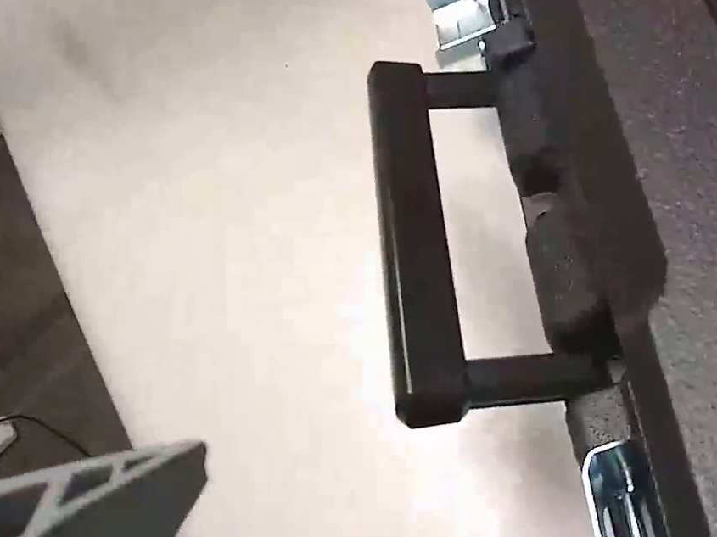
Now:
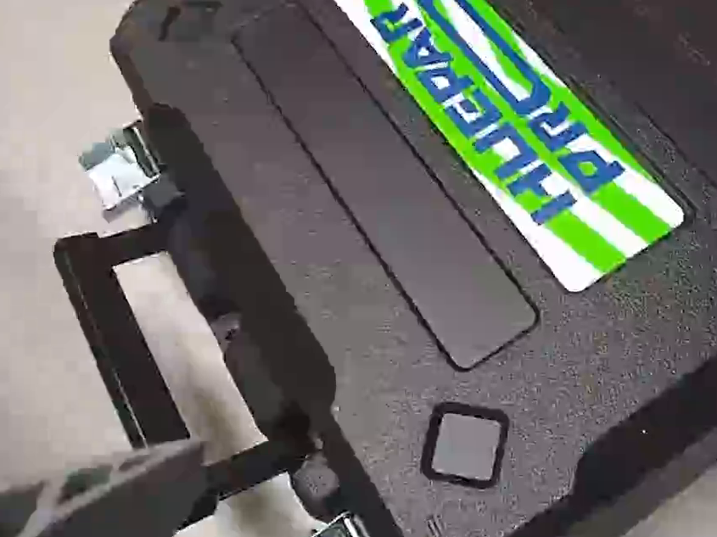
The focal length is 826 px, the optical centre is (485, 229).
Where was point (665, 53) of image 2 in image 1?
out of view
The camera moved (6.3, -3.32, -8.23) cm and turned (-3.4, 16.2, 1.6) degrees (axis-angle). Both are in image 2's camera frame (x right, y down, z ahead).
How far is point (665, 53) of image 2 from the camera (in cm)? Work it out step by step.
Same point in image 1: out of view, so can't triangulate
Depth ≈ 27.7 cm
